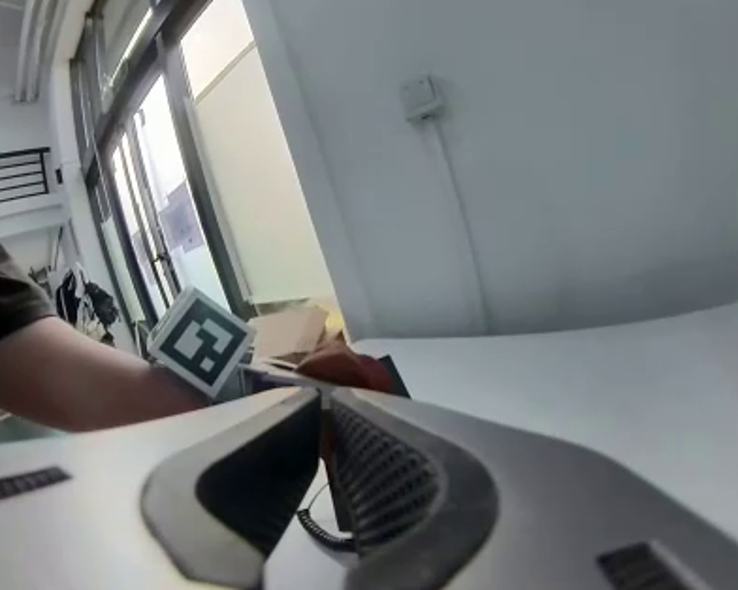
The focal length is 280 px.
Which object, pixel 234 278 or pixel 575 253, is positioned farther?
pixel 234 278

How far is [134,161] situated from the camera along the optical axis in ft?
5.000

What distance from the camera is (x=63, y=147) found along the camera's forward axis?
6.295 feet

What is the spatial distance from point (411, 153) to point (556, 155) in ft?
0.965

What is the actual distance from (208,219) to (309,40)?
1123 millimetres

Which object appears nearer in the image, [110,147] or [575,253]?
[575,253]

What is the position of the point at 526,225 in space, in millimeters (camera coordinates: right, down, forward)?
(321, -130, 541)

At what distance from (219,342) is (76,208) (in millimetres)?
3969

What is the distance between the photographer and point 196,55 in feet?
3.385

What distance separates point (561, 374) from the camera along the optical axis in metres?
0.394

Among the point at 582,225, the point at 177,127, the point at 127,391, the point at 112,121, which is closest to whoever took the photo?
the point at 127,391

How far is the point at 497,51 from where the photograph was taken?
421 mm

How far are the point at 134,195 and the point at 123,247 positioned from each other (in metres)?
0.691

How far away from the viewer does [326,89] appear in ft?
1.911

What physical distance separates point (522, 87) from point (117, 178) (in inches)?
117.98

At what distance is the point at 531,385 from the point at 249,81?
4.722 ft

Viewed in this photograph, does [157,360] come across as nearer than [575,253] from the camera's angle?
Yes

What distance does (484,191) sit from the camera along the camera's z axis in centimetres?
55.1

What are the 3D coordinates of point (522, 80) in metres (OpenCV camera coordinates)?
(0.312, -0.389, 0.428)

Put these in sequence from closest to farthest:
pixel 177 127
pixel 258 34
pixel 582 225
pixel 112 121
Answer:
pixel 582 225
pixel 258 34
pixel 177 127
pixel 112 121

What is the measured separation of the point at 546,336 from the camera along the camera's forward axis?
0.493 m

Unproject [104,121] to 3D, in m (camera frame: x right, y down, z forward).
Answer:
(-2.222, -1.419, 1.480)

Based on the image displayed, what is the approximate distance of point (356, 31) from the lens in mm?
494
